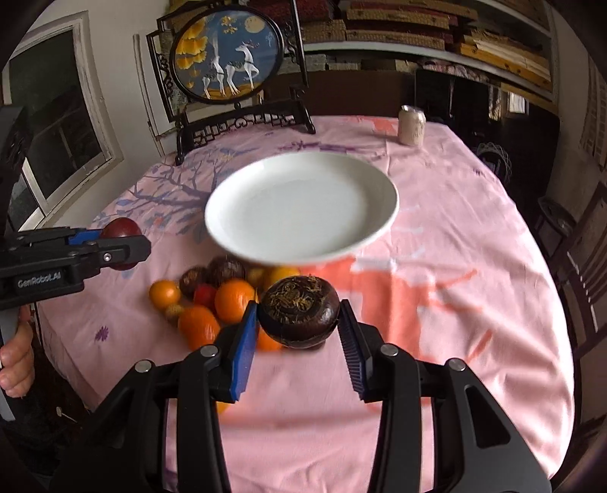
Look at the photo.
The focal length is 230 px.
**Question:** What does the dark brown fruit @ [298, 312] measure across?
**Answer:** 0.036 m

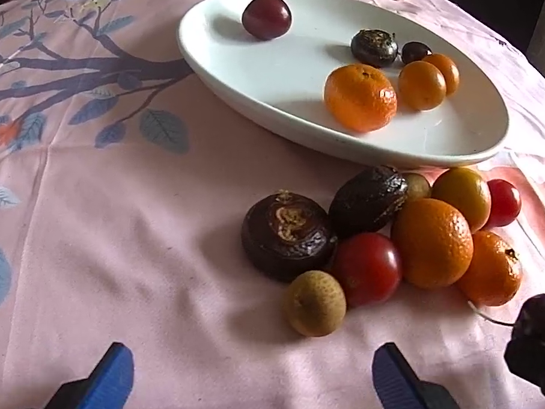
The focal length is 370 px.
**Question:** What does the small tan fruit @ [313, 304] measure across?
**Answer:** 0.024 m

